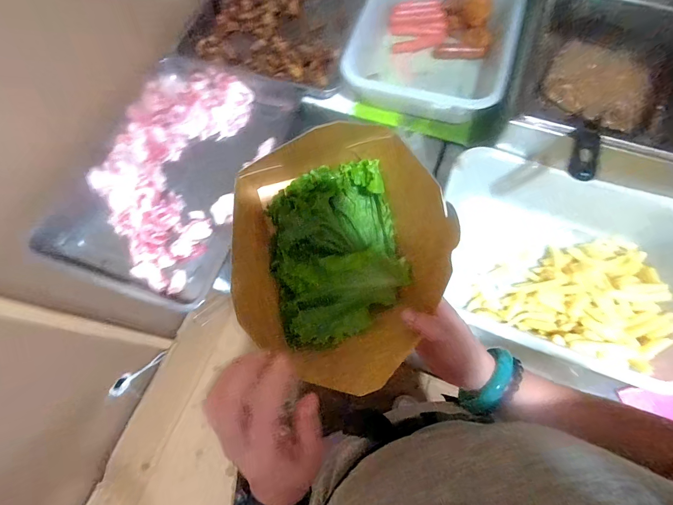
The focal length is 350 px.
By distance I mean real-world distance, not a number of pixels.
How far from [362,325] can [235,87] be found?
60.5 centimetres

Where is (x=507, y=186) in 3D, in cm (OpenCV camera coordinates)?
(30.2, -11.6, 61.2)

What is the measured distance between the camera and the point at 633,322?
51.3cm

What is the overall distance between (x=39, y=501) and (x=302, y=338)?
3.988 ft

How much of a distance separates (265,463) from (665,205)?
0.644 metres

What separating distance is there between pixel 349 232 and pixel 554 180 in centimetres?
41.8

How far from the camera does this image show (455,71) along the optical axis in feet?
2.344

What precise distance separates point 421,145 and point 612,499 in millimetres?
592

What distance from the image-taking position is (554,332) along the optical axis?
52.7cm

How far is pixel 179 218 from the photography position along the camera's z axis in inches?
25.47

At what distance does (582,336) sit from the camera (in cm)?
50.6

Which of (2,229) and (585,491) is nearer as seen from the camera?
(585,491)

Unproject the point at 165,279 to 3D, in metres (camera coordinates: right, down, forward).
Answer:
(-0.299, 0.048, 0.605)

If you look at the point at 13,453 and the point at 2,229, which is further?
the point at 13,453

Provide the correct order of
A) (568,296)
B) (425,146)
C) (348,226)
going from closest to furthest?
(348,226)
(568,296)
(425,146)

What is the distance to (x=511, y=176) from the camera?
59.8 cm

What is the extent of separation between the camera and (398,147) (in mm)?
302

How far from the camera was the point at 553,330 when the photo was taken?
0.530 m

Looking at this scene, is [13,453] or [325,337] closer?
[325,337]

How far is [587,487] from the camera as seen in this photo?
20.4 centimetres

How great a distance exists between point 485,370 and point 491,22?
784mm

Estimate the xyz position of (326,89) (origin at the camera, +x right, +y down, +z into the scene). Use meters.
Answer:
(-0.021, -0.341, 0.726)

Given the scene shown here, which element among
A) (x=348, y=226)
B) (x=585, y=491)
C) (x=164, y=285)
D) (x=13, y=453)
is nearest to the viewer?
(x=585, y=491)
